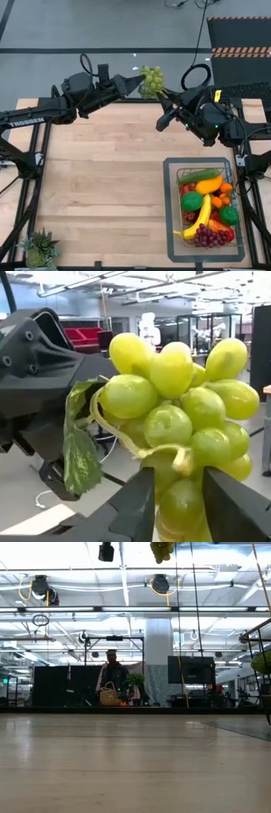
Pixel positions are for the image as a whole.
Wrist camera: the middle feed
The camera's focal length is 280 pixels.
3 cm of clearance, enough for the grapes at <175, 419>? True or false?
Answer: True
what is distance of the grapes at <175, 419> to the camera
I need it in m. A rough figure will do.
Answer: 0.10
